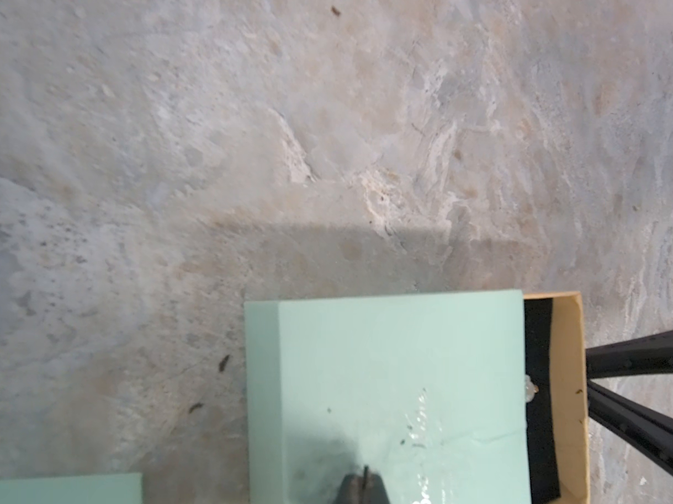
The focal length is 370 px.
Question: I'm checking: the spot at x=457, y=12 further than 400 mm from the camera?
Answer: no

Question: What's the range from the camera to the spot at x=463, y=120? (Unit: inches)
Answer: 6.9

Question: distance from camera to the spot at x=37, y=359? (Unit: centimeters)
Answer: 9.7

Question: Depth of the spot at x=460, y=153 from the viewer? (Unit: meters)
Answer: 0.172

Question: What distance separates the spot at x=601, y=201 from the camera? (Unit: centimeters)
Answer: 22.9

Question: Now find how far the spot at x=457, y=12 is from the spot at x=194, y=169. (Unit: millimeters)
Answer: 144

